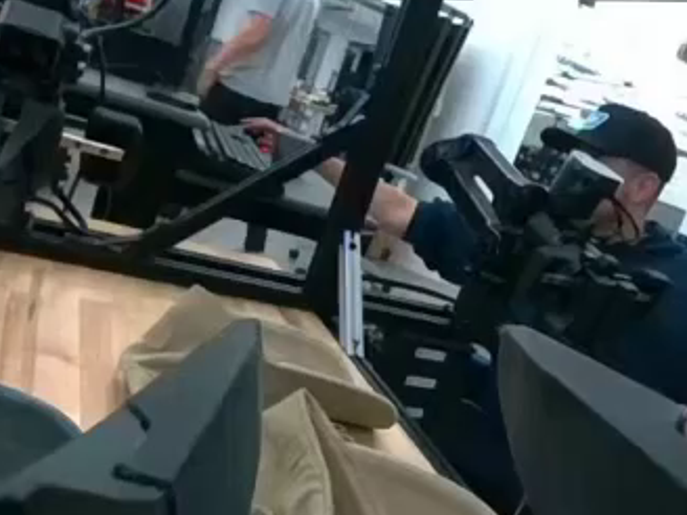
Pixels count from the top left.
<question>in gripper frame, up/down to the hat at <306, 363>? Measure in millimetres.</question>
<answer>227 mm down</answer>
<question>How far must you still advance to be level with the hat at <306, 363>? Measure in millimetres.</question>
<answer>379 mm</answer>
<question>Lateral offset, tool tip to the hat at <306, 363>? Measure in millimetres.</question>
<answer>29 mm left</answer>
